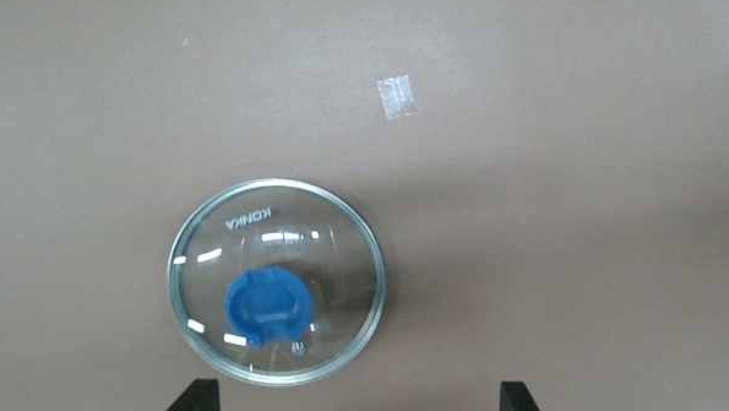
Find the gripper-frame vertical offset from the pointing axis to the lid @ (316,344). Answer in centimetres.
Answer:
Down by 6.3cm.
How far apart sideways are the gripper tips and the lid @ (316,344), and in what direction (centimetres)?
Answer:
Left by 5.0cm.
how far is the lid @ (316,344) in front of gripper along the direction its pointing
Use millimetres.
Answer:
208mm.
